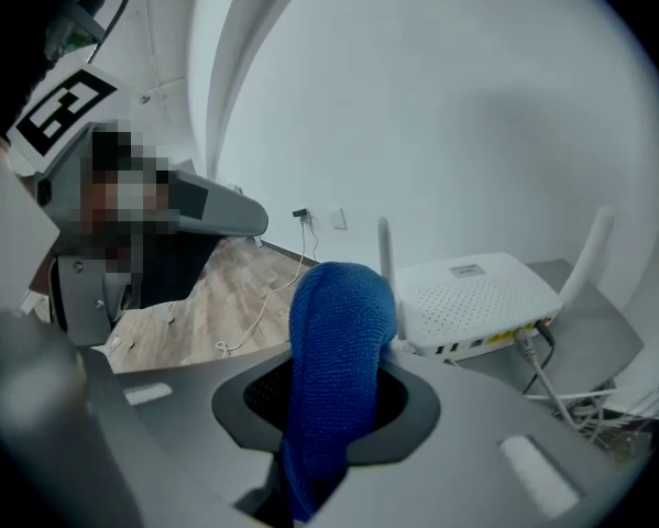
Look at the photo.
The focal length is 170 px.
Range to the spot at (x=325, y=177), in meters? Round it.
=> Around 0.60 meters
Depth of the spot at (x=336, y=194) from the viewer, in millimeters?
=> Around 604 millimeters
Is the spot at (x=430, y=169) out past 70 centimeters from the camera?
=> No
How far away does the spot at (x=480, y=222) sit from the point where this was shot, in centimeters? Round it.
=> Around 29 centimeters
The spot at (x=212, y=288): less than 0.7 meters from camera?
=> No
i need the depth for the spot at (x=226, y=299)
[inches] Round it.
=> Around 43 inches
